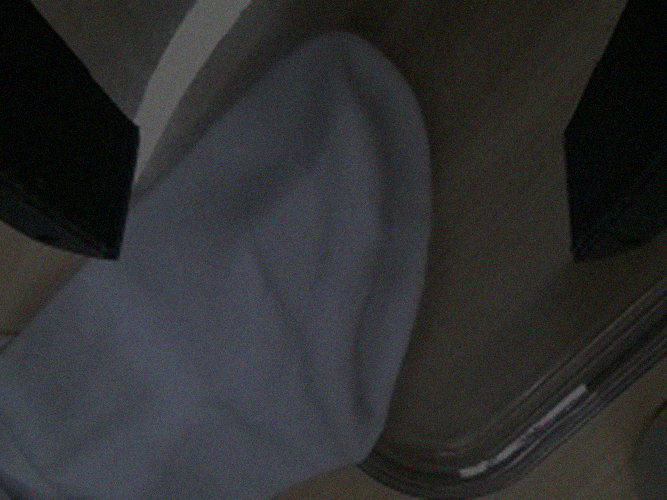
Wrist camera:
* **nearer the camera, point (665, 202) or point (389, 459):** Point (665, 202)
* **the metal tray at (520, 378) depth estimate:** 14.8 centimeters
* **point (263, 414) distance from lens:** 15.3 centimeters
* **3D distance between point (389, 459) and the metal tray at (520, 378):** 4.1 centimeters
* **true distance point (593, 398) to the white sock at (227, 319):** 9.0 centimeters
